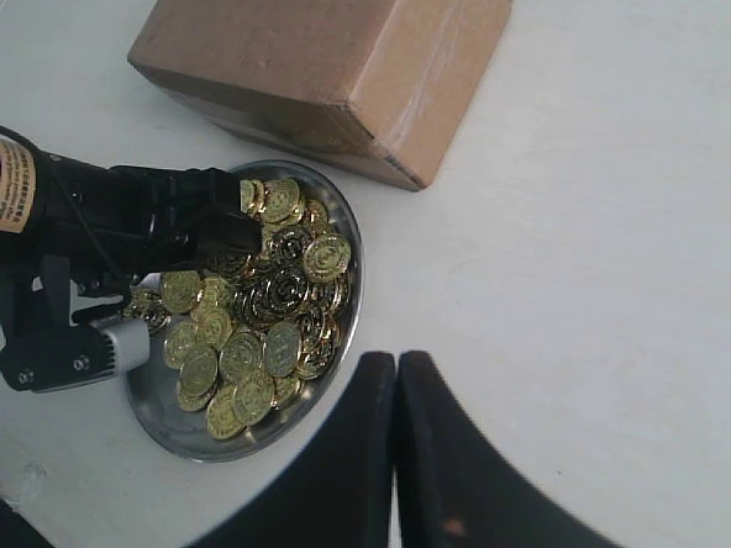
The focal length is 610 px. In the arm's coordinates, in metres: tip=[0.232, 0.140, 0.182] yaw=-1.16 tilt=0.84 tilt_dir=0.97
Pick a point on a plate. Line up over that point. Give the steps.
Plate: at (162, 406)
Going straight down, the gripper lands at: (602, 419)
Error right in the image ≈ -0.284 m
Error up in the image ≈ 0.006 m
Image right, in the arm's axes = (cos(yaw), sin(yaw)) = (cos(-1.16), sin(-1.16)) = (0.399, -0.917)
Image up, in the arm's axes = (-sin(yaw), cos(yaw)) = (0.917, 0.399)
Move = error right × image right + error up × image up = -0.284 × (0.399, -0.917) + 0.006 × (0.917, 0.399) = (-0.108, 0.263) m
New position = tip + move = (0.232, 0.140) + (-0.108, 0.263) = (0.124, 0.403) m
Length of the move = √((-0.108)² + 0.263²) = 0.284 m
Already lined up (within 0.02 m)? 0.284 ≥ 0.02, so no
